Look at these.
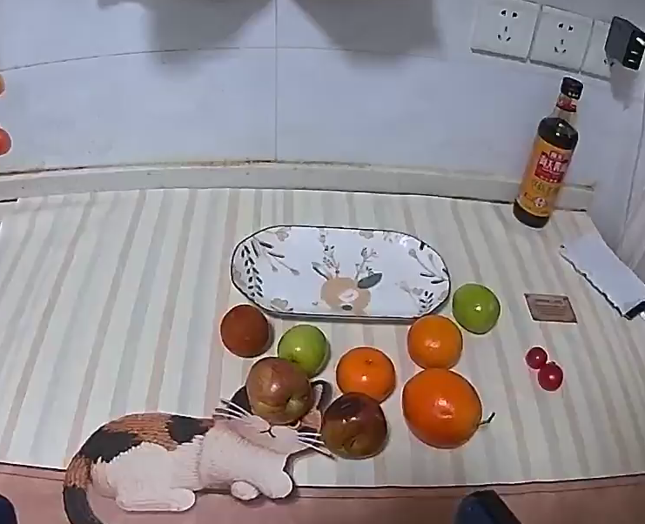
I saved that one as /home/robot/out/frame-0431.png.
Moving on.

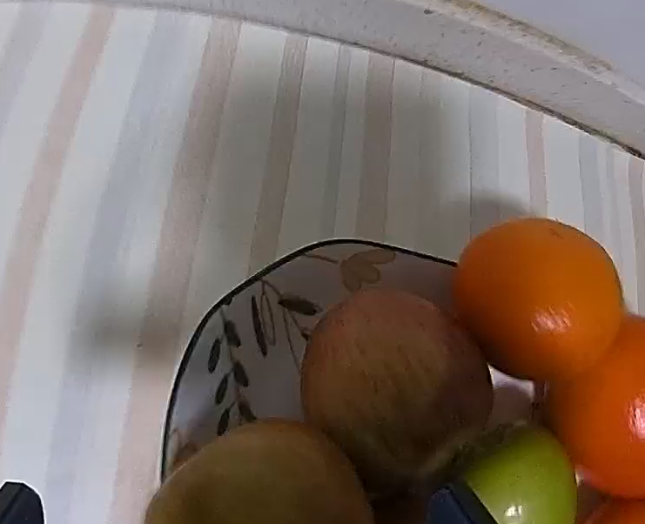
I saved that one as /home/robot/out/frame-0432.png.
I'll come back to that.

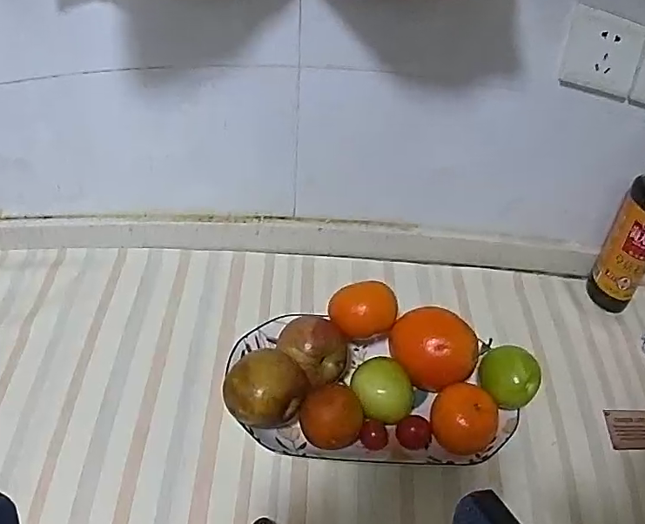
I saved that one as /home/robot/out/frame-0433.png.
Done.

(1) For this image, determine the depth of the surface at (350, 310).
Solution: The z-distance from the camera to the surface at (350, 310) is 46.4cm.
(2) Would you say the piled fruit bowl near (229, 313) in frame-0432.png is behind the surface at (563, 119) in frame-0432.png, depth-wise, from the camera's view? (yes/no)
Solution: No
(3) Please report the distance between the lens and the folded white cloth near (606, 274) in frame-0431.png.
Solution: The photo places the folded white cloth near (606, 274) in frame-0431.png at a depth of 71.8cm.
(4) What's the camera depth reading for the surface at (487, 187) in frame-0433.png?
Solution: From where the picture was taken, the surface at (487, 187) in frame-0433.png is about 57.5cm away.
